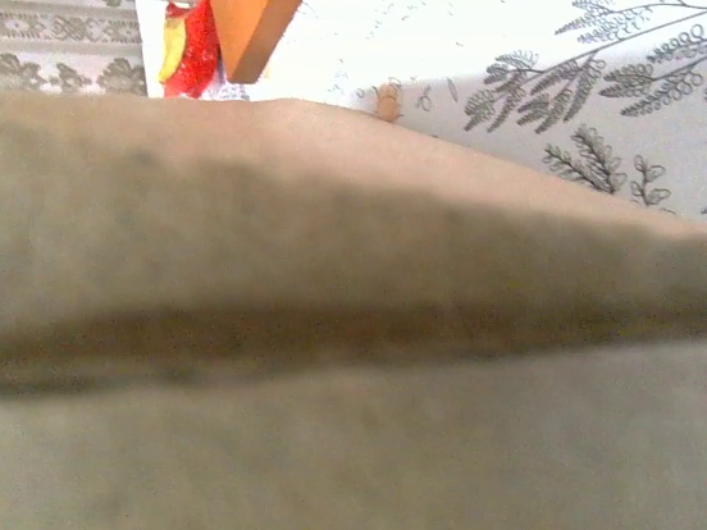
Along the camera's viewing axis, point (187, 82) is 36.8cm out.
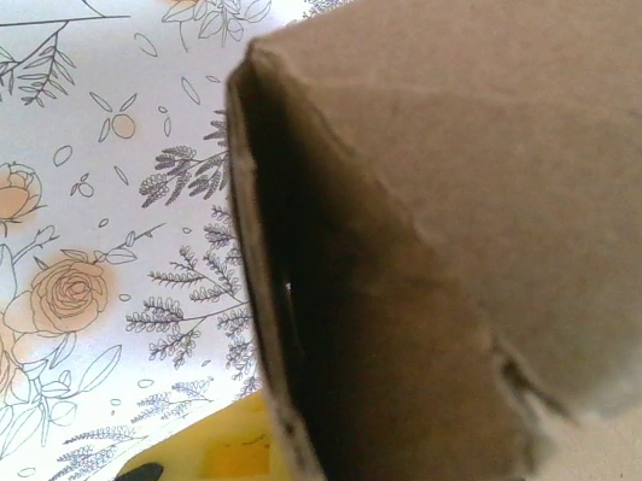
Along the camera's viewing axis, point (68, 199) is 16.2cm out.
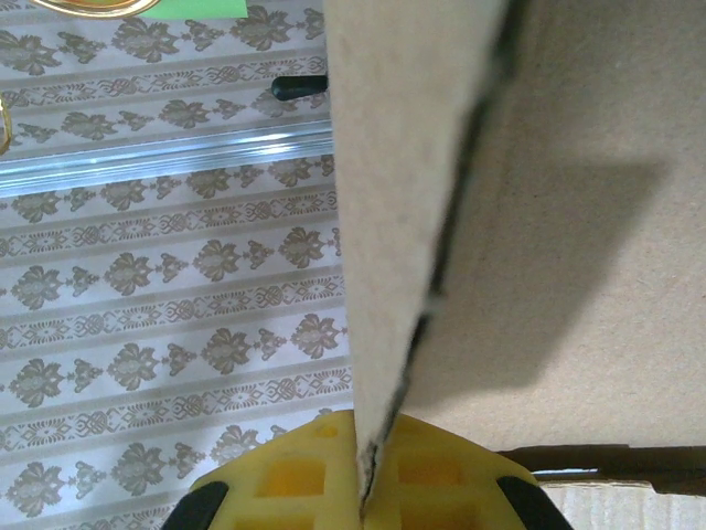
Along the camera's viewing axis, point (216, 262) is 67.6cm out.
